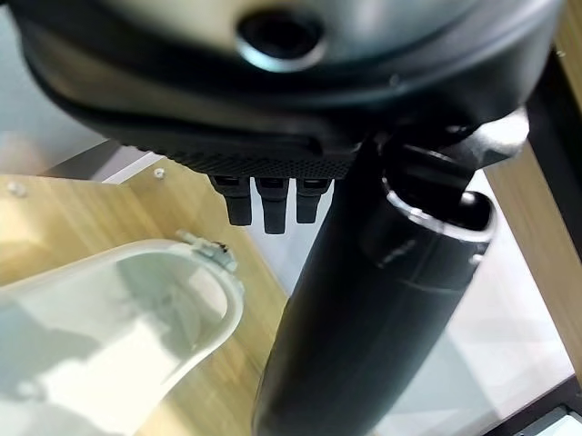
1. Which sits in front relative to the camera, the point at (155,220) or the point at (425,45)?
The point at (425,45).
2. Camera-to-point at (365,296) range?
0.061 m.
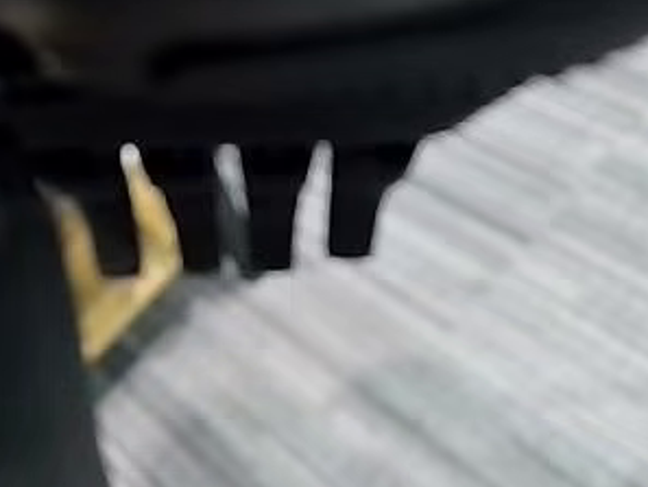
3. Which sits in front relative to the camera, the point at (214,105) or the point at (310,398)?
The point at (214,105).
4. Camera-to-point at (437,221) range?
0.666 m.
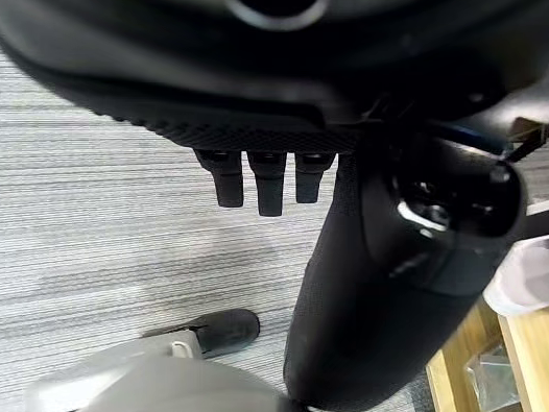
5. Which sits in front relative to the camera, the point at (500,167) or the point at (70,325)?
The point at (500,167).
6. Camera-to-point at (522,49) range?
0.046 m.
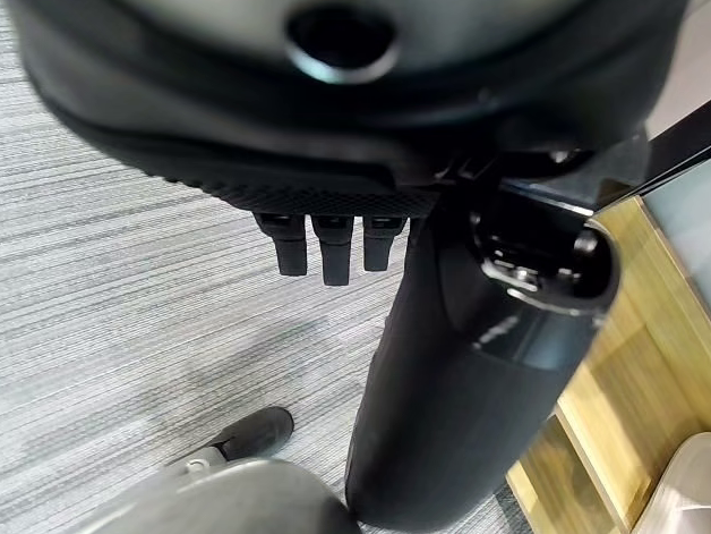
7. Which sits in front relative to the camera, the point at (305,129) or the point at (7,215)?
The point at (305,129).
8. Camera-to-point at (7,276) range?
0.471 m.
